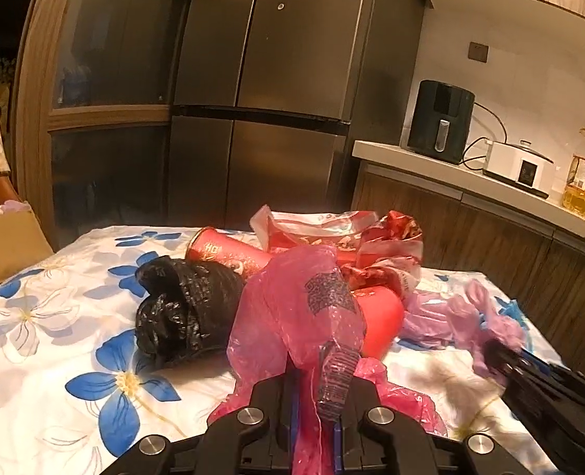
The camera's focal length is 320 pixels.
the surface at (185, 134) z-depth = 1116 mm
sensor-to-surface at (272, 284) distance = 120 mm
more distant of the surface at (332, 384) / the surface at (467, 261) = The surface at (467, 261)
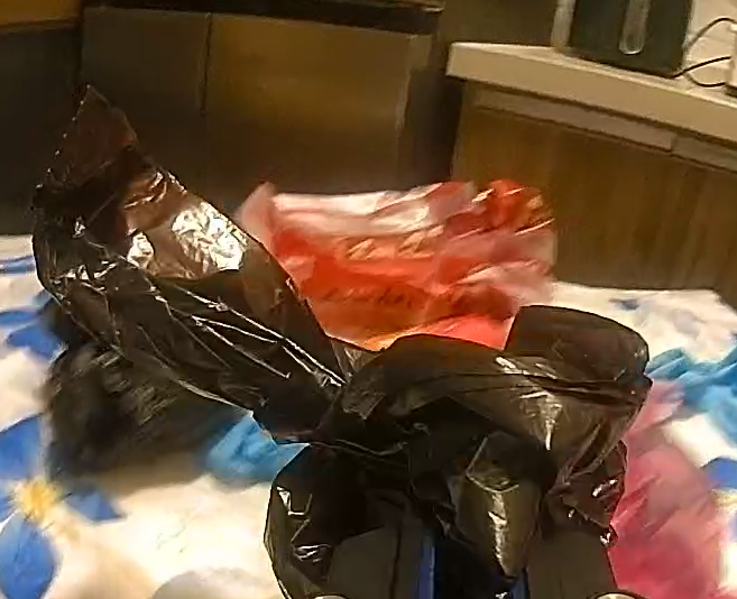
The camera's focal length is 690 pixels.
the surface at (174, 144) z-depth = 1126 mm
sensor-to-surface at (251, 81) distance = 1012 mm
more distant of the surface at (572, 47) / the surface at (325, 153) = The surface at (572, 47)
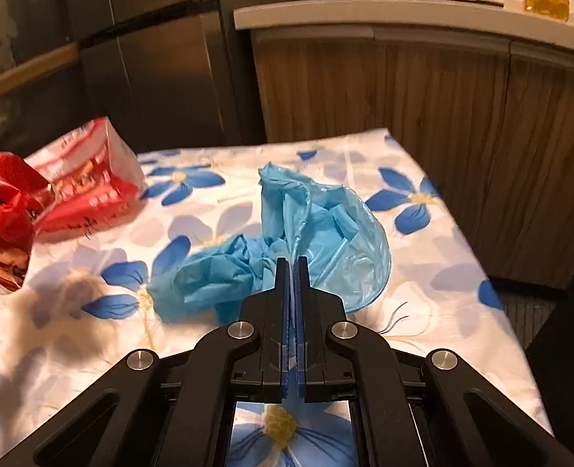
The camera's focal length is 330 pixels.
the surface at (421, 211) z-depth = 265 mm
sensor-to-surface at (422, 316) distance = 181 mm
more distant of the surface at (450, 246) / the surface at (552, 65) = The surface at (552, 65)
